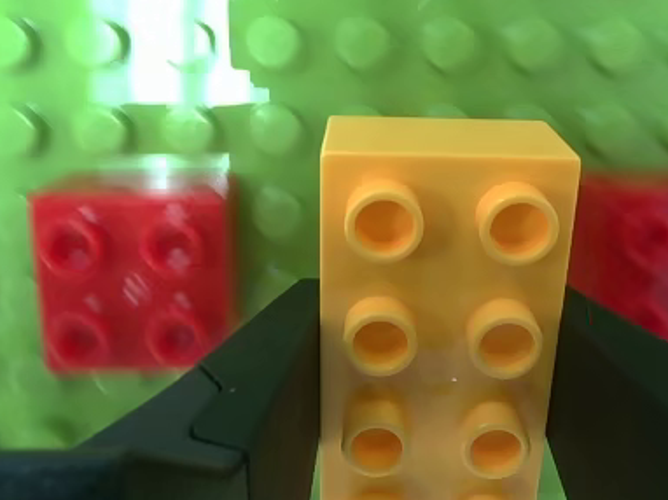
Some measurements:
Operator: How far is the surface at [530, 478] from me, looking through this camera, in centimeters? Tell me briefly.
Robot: Seen from the camera, the surface at [530, 478] lies at a depth of 10.2 centimeters.
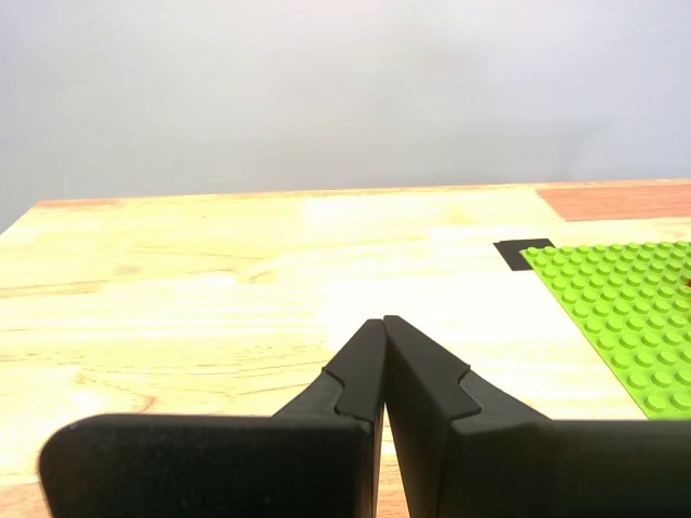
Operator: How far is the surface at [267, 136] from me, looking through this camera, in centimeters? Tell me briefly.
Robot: Seen from the camera, the surface at [267, 136] lies at a depth of 97.8 centimeters.
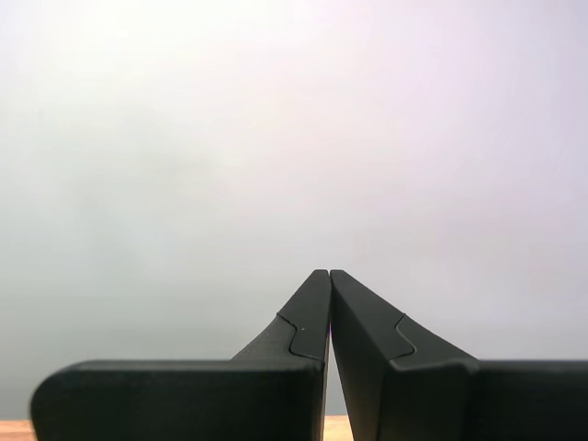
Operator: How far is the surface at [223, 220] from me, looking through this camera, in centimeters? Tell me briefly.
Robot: Seen from the camera, the surface at [223, 220] lies at a depth of 91.6 centimeters.
